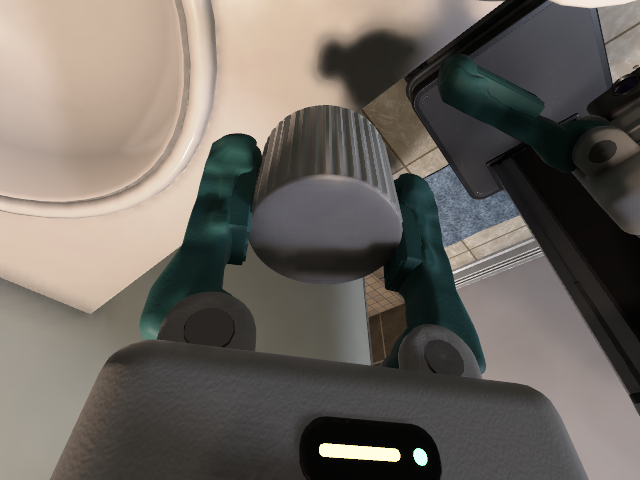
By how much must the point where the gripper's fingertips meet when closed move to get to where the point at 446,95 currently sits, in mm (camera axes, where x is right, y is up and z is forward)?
(48, 35, 8)

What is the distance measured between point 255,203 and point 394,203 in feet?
0.125

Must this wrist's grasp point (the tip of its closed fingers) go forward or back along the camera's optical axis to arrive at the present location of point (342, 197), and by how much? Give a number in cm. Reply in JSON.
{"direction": "back", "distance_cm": 3.4}

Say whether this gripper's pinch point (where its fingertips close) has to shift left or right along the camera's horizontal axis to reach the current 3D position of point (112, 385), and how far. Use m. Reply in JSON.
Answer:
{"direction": "left", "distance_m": 0.027}

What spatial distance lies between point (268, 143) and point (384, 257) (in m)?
0.055

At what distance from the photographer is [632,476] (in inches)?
38.19

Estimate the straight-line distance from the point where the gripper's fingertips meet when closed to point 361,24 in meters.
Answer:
0.145

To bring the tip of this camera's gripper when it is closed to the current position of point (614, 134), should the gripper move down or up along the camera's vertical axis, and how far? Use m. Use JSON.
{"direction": "up", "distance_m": 0.019}

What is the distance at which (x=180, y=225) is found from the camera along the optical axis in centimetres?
33.5

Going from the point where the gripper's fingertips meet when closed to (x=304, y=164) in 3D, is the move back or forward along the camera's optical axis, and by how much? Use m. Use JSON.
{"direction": "back", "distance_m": 0.034}

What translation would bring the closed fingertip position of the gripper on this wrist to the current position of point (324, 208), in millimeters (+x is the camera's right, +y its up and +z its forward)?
(0, -12, -31)

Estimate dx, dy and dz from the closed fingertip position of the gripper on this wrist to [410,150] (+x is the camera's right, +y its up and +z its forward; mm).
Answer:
(329, 306, 1099)

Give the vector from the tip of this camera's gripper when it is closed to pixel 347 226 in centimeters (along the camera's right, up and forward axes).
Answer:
(0.7, -1.7, -2.6)

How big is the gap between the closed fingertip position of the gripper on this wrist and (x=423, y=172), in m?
1.256

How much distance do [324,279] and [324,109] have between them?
0.183ft

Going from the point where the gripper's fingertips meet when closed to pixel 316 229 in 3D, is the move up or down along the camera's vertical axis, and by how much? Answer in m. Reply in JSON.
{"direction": "down", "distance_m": 0.018}

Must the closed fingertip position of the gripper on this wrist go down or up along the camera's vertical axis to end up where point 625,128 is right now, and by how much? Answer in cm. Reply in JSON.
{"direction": "up", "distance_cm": 2.6}

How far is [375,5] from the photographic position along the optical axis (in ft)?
0.659

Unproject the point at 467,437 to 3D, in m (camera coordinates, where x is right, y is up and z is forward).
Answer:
(0.021, -0.028, 0.048)

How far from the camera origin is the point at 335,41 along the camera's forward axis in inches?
8.47
